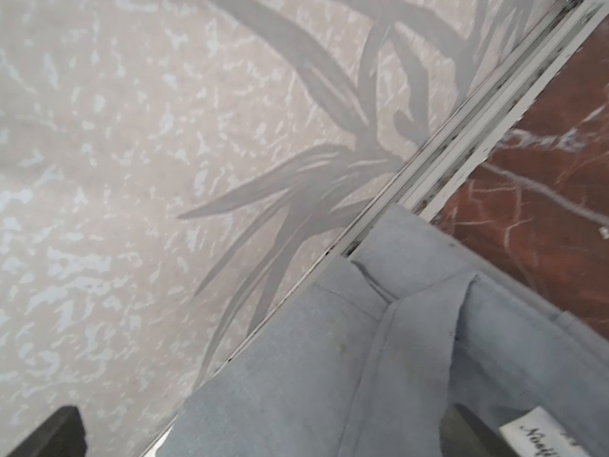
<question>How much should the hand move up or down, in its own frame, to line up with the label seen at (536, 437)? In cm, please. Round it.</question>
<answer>The gripper's vertical error to the label seen at (536, 437), expressed in its own frame, is 8cm down.</answer>
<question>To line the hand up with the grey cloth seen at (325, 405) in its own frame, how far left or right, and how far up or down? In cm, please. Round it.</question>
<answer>It's 4cm to the right and 10cm down in the gripper's frame.</answer>
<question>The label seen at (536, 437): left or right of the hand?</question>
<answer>My answer: right.</answer>
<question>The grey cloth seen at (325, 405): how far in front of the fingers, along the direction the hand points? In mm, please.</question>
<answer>85mm along the approach axis.</answer>
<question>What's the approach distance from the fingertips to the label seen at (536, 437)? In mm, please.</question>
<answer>Roughly 53mm ahead of the tips.</answer>
